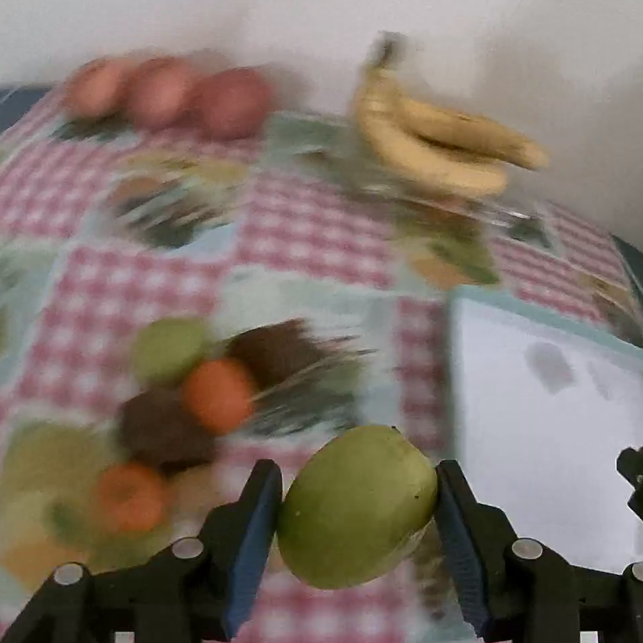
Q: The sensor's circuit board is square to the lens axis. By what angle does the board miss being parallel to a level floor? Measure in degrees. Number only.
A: 36
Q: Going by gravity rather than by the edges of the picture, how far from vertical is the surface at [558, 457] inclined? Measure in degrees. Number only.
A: 89
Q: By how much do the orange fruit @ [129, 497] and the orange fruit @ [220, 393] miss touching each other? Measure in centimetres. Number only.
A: 3.6
